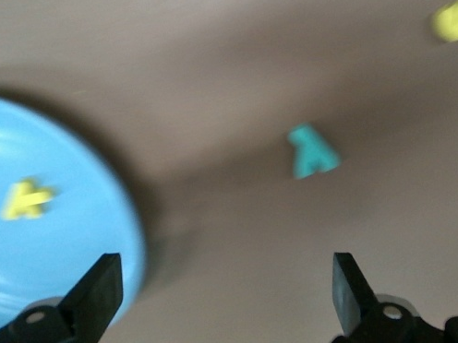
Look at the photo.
1. Going by the picture, should the blue plate @ x=11, y=264 be shifted right or left to make it less off-centre? Answer in JSON.
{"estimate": "right"}
2. If the wrist turned the camera toward the blue plate @ x=11, y=264, would it be turning left or right? Answer in JSON.
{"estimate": "left"}
